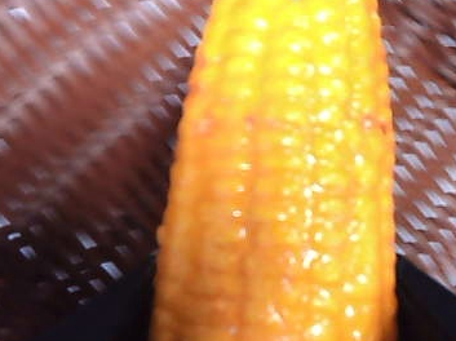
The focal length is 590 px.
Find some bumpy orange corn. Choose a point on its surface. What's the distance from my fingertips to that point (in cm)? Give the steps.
Where the fingertips would meet: at (271, 269), depth ≈ 13.3 cm
Bumpy orange corn: at (282, 190), depth ≈ 9.7 cm
Ahead = object depth − fingertip depth = 9.7 − 13.3 = -3.6 cm
Right of the fingertips ≈ 0.2 cm
Down from the fingertips ≈ -2.0 cm
Distance = √(ahead² + right² + down²) = √((-3.6)² + 0.2² + (-2.0)²) = 4.1 cm
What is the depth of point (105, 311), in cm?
10.0
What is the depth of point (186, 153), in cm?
10.5
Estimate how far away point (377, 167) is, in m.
0.107
